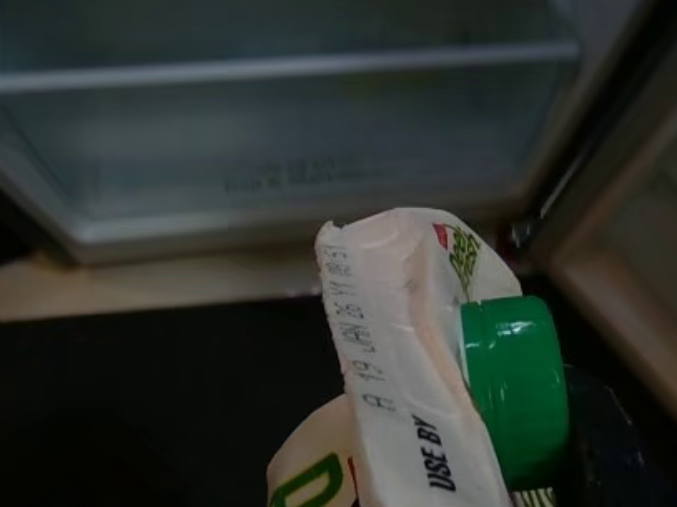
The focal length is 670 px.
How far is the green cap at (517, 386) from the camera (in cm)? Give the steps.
Actual size ≈ 2.6 cm
Edges: (505, 297), (532, 488)
Size in the image = √((532 − 505)² + (488 − 297)²) = 193 px
Depth = focal length × actual size ÷ size in the image = 670 × 2.6 ÷ 193 = 9.0 cm
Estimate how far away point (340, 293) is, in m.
0.088
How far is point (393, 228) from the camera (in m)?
0.103
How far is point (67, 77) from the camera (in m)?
0.462
